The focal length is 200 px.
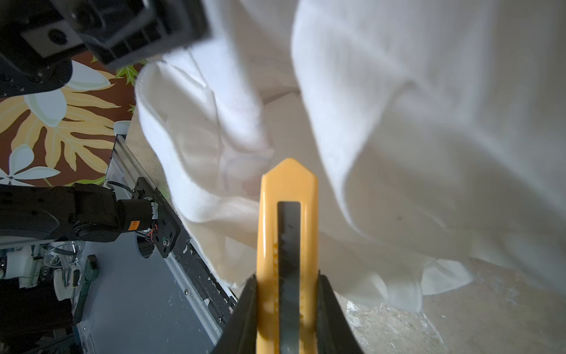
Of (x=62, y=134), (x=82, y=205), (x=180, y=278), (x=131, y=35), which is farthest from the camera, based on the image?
(x=62, y=134)

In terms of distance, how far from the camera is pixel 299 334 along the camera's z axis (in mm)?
77

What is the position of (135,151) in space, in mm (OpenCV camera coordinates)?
(-385, -62, 522)

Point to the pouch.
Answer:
(413, 138)

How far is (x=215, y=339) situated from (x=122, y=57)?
37.9 cm

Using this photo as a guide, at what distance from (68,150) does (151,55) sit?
68.6 cm

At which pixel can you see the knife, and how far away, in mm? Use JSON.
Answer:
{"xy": [287, 245], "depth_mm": 82}

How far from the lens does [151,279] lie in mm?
431

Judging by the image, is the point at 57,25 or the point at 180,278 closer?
the point at 57,25

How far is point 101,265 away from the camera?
0.571 meters

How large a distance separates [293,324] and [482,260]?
0.189 m

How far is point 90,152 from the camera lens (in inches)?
21.99

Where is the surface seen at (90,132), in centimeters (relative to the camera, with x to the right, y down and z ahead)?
(-52.0, -11.1, 53.7)

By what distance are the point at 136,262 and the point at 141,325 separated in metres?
0.128

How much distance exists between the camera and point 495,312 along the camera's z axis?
0.533 ft

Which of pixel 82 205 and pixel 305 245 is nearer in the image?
pixel 305 245

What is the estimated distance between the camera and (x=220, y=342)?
0.060 m

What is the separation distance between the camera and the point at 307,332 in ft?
0.253

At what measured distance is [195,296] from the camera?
1.155 feet
